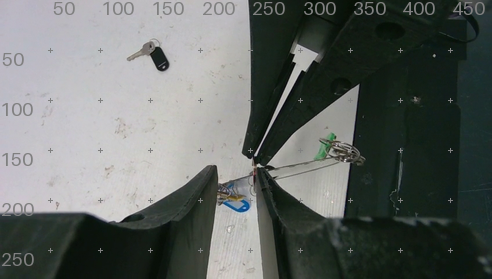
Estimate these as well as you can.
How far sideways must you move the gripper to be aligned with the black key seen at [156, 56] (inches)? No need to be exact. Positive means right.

-6

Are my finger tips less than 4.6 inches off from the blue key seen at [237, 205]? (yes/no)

No.

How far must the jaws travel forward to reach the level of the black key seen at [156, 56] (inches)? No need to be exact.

11

